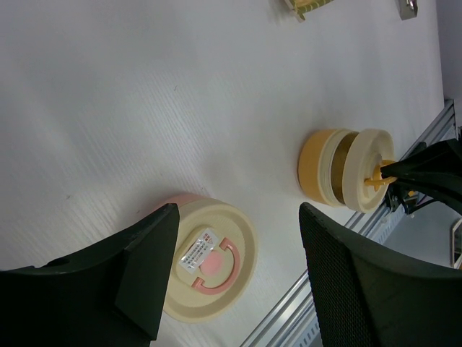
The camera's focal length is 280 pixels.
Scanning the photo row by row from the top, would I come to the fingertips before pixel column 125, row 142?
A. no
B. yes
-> A. no
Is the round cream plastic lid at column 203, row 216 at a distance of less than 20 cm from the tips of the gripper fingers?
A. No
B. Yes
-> B. Yes
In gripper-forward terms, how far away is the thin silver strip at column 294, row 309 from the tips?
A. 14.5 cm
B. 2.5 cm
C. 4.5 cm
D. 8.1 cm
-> C. 4.5 cm
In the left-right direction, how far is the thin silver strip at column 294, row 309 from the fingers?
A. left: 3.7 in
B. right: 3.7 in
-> B. right: 3.7 in
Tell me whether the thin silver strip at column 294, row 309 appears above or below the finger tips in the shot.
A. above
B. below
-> B. below
